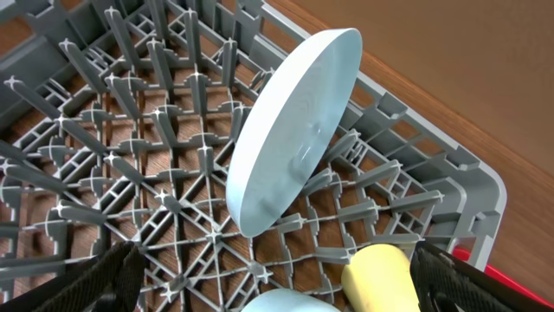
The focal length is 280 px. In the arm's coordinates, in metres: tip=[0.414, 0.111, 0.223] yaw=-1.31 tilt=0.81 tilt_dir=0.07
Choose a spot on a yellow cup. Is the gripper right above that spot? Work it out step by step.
Yellow cup: pixel (386, 277)
Spot straight below the gripper: (235, 255)
Offset right in the image ~ 0.129 m
Offset up in the image ~ -0.018 m
Image right, in the arm's axes = (cos(yaw), sin(yaw)) = (cos(-1.31), sin(-1.31)) = (0.258, -0.966)
Image up, in the arm's axes = (-sin(yaw), cos(yaw)) = (0.966, 0.258)
Move = offset right * image right + offset up * image up = 0.129 * (0.258, -0.966) + (-0.018) * (0.966, 0.258) = (0.016, -0.129) m
New position = tip + move = (0.414, 0.111) + (0.016, -0.129) = (0.430, -0.018) m
Distance to move = sqrt(0.016**2 + (-0.129)**2) = 0.130 m
Lined up (within 0.02 m)? 0.130 >= 0.02, so no
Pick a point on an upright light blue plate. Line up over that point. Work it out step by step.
Upright light blue plate: pixel (294, 130)
Spot straight below the gripper: (235, 255)
Offset right in the image ~ 0.048 m
Offset up in the image ~ 0.117 m
Image right, in the arm's axes = (cos(yaw), sin(yaw)) = (cos(-1.31), sin(-1.31)) = (0.258, -0.966)
Image up, in the arm's axes = (-sin(yaw), cos(yaw)) = (0.966, 0.258)
Move = offset right * image right + offset up * image up = 0.048 * (0.258, -0.966) + 0.117 * (0.966, 0.258) = (0.125, -0.016) m
New position = tip + move = (0.414, 0.111) + (0.125, -0.016) = (0.539, 0.095) m
Distance to move = sqrt(0.125**2 + (-0.016)**2) = 0.126 m
Already lined up (within 0.02 m)? 0.126 >= 0.02, so no
